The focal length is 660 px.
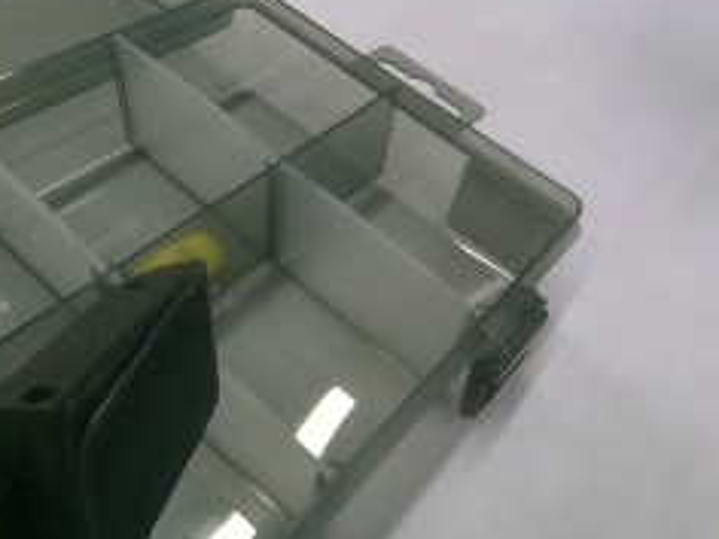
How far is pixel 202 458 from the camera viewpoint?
0.528 feet

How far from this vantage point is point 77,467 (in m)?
0.062

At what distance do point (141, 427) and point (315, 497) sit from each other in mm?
54

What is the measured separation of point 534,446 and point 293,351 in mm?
69

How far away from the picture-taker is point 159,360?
3.05 inches

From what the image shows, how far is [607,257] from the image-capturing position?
21.7cm

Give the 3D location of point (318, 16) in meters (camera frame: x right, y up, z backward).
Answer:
(-0.017, 0.106, -0.275)

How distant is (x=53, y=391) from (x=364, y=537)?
0.358 feet

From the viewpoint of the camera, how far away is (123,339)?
0.072 metres

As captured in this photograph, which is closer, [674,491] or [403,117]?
[674,491]

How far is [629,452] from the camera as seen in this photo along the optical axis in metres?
0.176

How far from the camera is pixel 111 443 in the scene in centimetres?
6.7

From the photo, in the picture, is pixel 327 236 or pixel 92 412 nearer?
pixel 92 412

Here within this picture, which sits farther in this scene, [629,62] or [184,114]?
[629,62]

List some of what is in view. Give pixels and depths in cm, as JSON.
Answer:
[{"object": "latch", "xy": [501, 351], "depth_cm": 15.2}]

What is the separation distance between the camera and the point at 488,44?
0.923 ft

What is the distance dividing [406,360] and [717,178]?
0.522ft

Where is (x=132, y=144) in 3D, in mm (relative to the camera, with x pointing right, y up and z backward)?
(-71, 40, -214)
